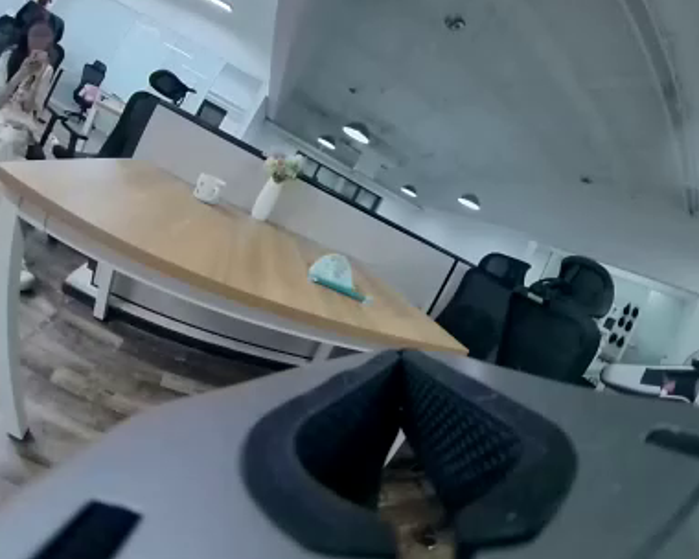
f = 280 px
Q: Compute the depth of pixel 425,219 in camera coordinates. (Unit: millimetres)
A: 6768 mm
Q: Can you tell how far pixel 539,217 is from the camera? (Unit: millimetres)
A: 5074 mm
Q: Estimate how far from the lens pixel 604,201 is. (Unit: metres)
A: 3.598 m
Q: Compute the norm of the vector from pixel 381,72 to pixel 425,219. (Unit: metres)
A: 3.898 m
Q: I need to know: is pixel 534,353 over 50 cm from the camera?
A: yes
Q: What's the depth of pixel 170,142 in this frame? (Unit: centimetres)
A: 98.2 cm
